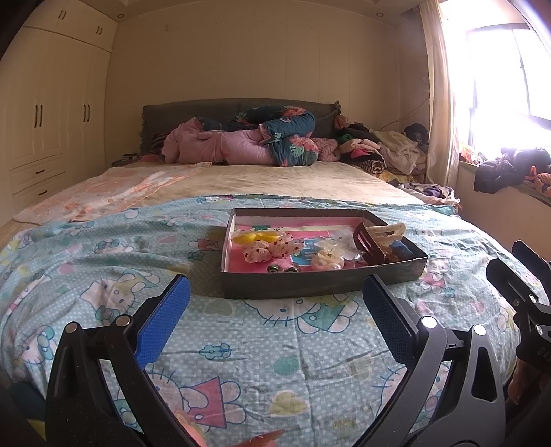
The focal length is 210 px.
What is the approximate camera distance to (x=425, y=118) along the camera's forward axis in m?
1.633

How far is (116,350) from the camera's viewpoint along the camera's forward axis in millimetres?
46

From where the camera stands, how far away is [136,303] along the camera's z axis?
198mm

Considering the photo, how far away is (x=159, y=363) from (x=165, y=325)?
125 millimetres

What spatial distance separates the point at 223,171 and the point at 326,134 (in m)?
1.379

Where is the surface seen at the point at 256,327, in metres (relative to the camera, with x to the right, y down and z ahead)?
(-0.020, 0.113, 0.200)

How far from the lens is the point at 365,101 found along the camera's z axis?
213.0cm

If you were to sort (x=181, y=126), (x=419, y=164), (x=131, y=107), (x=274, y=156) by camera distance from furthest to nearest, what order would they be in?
(x=131, y=107), (x=181, y=126), (x=419, y=164), (x=274, y=156)

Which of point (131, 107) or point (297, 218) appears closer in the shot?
point (297, 218)

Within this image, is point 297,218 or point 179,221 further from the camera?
point 297,218

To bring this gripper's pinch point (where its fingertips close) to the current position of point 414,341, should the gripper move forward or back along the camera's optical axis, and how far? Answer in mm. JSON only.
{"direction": "back", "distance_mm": 76}

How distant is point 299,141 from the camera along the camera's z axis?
4.345 ft

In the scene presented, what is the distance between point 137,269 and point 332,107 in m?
2.366

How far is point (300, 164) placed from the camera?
136.0cm

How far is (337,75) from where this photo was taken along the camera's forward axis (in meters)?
2.006

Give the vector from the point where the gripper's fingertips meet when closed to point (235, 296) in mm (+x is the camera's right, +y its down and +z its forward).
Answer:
(-45, 55, 102)

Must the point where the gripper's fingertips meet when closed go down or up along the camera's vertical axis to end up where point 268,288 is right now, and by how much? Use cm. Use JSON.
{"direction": "down", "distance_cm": 4.4}

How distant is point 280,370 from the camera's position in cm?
15.3

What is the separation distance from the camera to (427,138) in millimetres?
1679

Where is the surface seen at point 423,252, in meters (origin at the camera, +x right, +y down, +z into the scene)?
(0.236, 0.054, 0.276)

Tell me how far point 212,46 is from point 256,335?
2.722 m

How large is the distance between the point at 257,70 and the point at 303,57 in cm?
56.6

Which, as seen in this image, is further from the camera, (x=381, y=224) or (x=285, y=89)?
(x=285, y=89)

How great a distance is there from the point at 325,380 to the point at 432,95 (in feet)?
7.735

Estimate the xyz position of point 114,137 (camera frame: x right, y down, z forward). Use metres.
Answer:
(-2.072, -1.059, 2.006)

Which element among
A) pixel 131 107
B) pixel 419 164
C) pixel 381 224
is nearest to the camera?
pixel 381 224

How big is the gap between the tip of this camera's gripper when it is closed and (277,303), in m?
0.121
